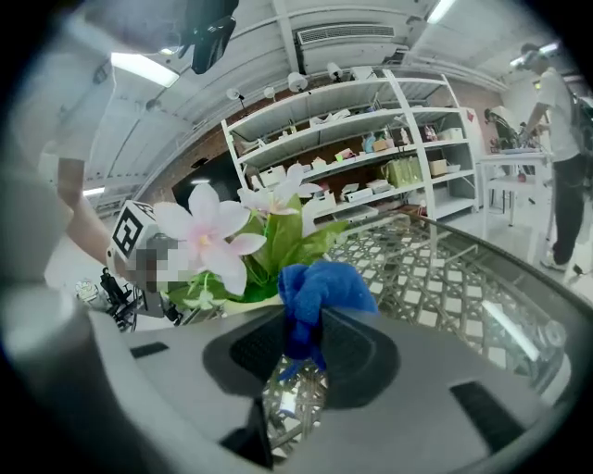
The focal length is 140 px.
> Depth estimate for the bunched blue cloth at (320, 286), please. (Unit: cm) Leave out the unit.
9.8
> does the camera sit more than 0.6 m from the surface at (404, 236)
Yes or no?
No.
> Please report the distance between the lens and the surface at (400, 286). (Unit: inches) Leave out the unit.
7.0
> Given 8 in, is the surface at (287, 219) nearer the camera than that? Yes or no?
Yes.
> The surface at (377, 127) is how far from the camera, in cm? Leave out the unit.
142.9
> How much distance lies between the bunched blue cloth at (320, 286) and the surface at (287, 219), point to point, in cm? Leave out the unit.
6.9
